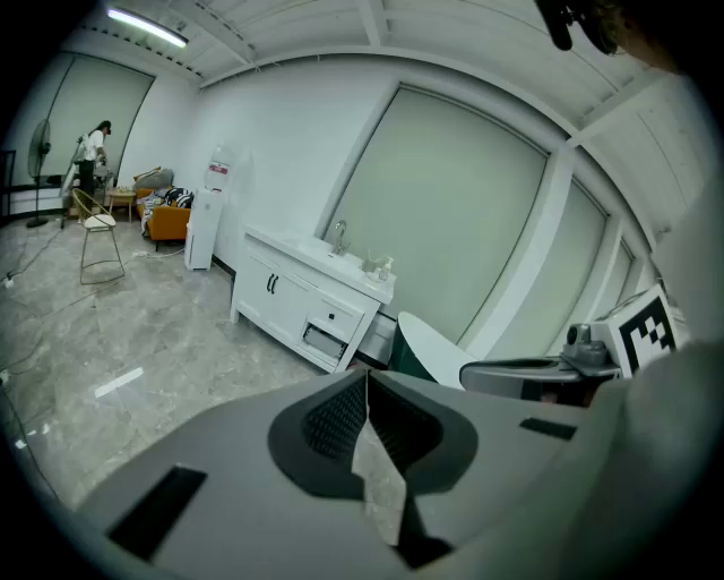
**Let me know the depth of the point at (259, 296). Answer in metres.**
roughly 1.031 m

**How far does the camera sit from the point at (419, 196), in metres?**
roughly 1.257 m

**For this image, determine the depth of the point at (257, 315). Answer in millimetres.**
roughly 1074 mm

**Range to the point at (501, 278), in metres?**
roughly 1.215 m

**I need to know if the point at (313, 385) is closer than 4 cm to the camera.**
no

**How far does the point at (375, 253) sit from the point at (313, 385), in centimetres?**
roughly 139.5 cm

